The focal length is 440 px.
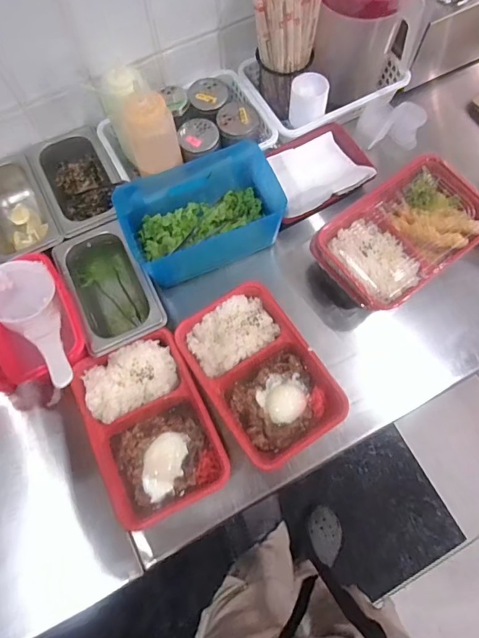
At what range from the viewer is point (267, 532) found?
1.16m

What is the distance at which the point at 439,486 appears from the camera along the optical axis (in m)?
1.26

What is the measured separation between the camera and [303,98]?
2.175ft

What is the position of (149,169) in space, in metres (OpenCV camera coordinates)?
(-0.128, -0.212, 0.617)

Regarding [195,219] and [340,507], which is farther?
[340,507]

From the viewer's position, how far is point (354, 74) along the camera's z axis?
673 millimetres

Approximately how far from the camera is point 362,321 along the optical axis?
2.121ft

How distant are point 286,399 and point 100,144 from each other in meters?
0.46

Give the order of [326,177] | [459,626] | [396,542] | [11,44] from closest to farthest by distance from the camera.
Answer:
[11,44] → [326,177] → [459,626] → [396,542]

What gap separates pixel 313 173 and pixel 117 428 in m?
0.47

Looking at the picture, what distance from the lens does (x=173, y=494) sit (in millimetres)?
548

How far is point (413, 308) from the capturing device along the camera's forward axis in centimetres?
62.4

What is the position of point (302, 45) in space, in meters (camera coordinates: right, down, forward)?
(0.089, -0.391, 0.608)

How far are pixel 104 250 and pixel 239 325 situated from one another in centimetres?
22.1

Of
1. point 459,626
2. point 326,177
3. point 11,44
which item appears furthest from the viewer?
point 459,626

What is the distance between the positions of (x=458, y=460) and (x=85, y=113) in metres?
1.28

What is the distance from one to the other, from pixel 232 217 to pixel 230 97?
20.5 centimetres

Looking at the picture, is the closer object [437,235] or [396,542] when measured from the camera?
[437,235]

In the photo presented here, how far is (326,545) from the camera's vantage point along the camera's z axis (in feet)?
3.89

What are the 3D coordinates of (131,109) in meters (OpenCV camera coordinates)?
(-0.131, -0.256, 0.526)

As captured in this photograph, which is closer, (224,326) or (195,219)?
(224,326)

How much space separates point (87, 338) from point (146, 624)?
0.98m

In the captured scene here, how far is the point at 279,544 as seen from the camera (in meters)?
1.07
